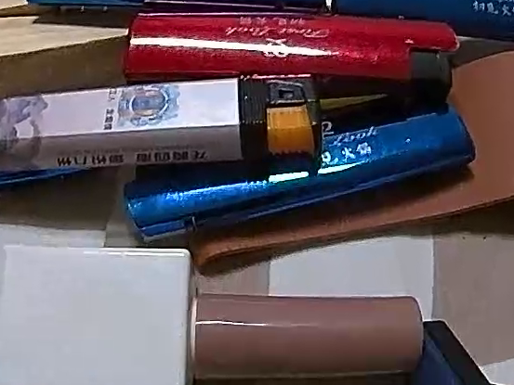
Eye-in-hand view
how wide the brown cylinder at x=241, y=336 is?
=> approximately 1.5 centimetres
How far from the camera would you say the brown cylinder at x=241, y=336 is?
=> approximately 10.2 centimetres
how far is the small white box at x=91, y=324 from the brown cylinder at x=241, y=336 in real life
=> approximately 2.8 centimetres
